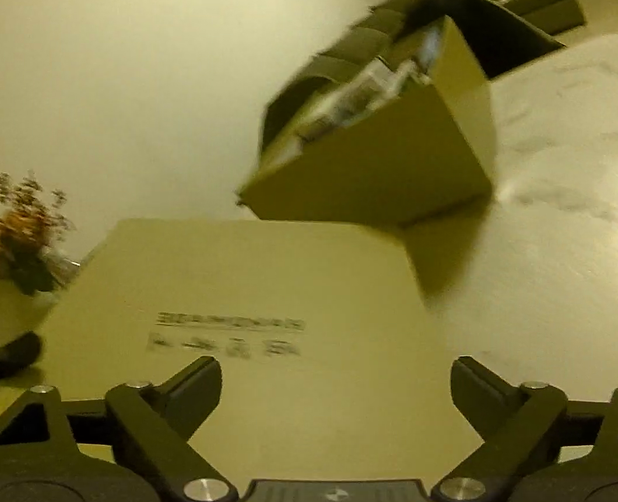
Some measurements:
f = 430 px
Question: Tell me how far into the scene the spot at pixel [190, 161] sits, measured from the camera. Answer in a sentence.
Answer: I'd estimate 137.4cm.

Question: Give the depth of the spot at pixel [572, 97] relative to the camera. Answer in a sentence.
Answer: I'd estimate 38.9cm.

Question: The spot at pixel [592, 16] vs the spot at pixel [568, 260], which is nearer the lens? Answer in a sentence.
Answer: That's the spot at pixel [568, 260].

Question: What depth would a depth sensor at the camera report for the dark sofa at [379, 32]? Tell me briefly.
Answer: Maybe 240.0cm.

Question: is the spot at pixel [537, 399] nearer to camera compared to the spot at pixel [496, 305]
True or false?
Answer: true

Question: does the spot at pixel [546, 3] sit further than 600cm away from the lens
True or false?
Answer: false

